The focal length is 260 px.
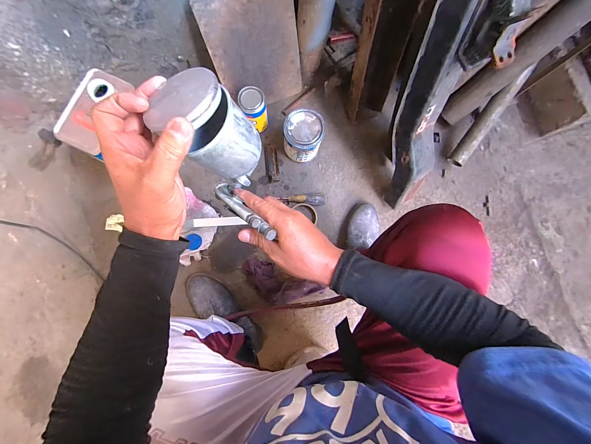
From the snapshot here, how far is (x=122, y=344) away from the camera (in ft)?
0.78

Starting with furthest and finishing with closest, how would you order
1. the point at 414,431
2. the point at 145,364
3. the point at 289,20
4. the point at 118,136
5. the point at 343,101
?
the point at 343,101, the point at 289,20, the point at 145,364, the point at 118,136, the point at 414,431

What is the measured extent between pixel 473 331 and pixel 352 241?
0.46 m

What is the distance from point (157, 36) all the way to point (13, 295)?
2.616 ft

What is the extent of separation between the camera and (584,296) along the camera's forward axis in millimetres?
818

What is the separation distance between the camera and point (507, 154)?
2.743 ft

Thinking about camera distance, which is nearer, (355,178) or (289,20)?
(289,20)

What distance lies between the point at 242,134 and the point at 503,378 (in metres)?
0.32

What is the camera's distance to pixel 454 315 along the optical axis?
27.5cm

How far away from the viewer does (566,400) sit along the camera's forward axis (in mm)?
195

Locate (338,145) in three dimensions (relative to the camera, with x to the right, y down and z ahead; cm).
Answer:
(13.2, -23.7, 80.2)

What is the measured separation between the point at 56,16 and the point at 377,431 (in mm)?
859

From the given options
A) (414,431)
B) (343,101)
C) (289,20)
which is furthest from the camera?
(343,101)

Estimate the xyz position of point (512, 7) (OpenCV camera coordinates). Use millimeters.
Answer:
(292, -288, 351)

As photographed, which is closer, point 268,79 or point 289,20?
point 289,20

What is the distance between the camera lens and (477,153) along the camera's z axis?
0.82 meters

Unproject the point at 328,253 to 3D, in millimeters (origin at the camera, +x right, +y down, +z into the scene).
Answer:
(40, 38, 315)

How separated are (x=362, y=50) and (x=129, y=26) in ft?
1.73

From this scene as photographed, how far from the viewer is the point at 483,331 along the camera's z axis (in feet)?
0.86

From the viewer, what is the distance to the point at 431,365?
0.36 meters

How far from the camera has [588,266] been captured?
2.695 feet

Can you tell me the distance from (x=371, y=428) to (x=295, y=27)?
0.78 m

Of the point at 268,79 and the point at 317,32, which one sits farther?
the point at 268,79
